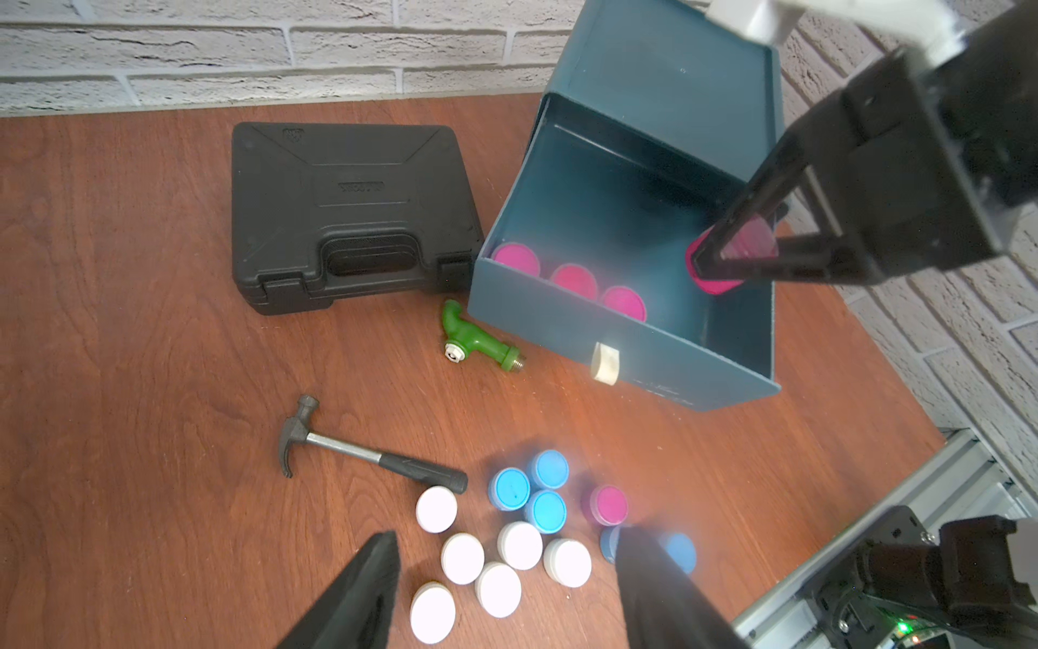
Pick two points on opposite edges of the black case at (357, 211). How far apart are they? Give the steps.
True size: about 18.7 cm
Edges: (357, 124), (357, 295)
Apparent size = 295 - 124 = 171 px
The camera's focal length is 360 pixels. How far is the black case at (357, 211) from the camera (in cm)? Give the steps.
Distance = focal length * true size / apparent size = 360 * 18.7 / 171 = 39.4 cm
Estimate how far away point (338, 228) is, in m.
0.351
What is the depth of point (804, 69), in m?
0.586
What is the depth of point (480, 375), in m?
0.393
